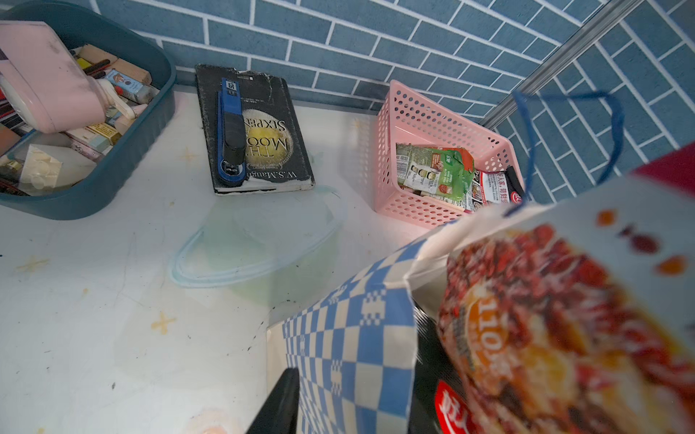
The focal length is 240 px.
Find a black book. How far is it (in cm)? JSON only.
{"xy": [278, 167], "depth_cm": 37.5}
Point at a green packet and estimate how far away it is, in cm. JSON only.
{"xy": [435, 170], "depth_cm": 48.5}
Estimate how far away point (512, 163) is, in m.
0.544
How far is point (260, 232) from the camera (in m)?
0.347
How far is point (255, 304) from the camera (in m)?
0.311
